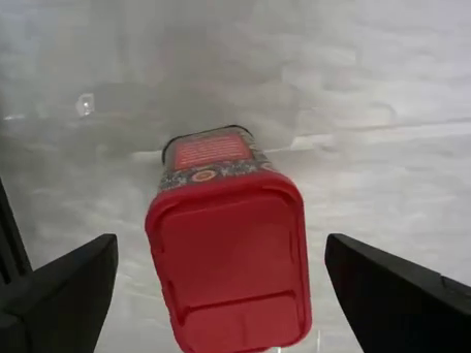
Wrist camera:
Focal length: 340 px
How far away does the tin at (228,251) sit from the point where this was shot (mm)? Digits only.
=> 106
